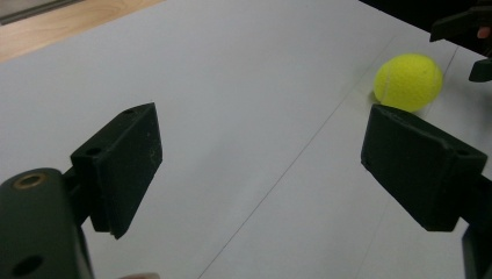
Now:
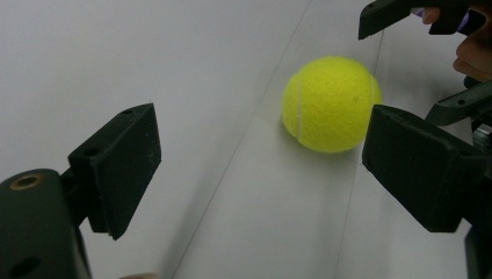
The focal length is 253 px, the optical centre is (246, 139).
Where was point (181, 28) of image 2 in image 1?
[310, 37]
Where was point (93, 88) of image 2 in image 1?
[265, 56]
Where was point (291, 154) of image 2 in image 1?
hidden
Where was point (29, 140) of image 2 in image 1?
[237, 71]
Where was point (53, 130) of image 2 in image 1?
[248, 70]
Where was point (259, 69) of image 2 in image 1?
[357, 66]
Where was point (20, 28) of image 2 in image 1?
[230, 24]
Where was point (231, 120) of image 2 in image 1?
[340, 87]
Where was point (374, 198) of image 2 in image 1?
hidden
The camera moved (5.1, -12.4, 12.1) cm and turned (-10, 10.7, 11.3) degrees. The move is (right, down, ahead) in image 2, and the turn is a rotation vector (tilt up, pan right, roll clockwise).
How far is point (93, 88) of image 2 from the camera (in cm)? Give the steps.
In image 1: (265, 56)
Lens distortion: small
With the camera's turn undone = (265, 56) rotated by (10, -10.7, -11.3) degrees = (195, 5)
Shift in x = 195 - 93 = 102 px
Pixels from centre = 195 - 246 = -51 px
Depth = (focal length * move right - pixels from centre * move ahead) / shift = (253 * 5.1 - (-51) * 12.1) / 102 = (1290.3 - (-617.1)) / 102 = 1907.4 / 102 = 18.7 cm
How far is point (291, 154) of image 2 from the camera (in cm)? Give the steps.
In image 1: hidden, so can't triangulate
Depth by eye: about 19.4 cm
